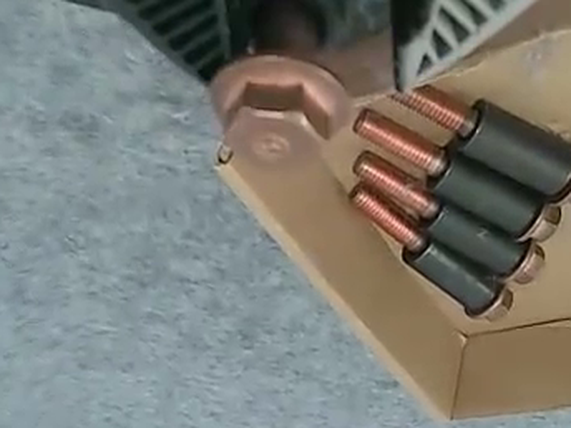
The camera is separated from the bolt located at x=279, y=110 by 11.2 centimetres.
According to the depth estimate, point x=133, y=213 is 38.7 centimetres from the camera.
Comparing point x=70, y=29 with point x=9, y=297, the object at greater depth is point x=9, y=297.
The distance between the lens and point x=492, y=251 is 31.6 centimetres.
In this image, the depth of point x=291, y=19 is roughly 11.6 centimetres.
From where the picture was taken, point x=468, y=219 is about 31.2 centimetres away.
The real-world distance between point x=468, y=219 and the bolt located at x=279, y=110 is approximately 21.5 centimetres.
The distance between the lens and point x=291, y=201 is 30.4 centimetres.
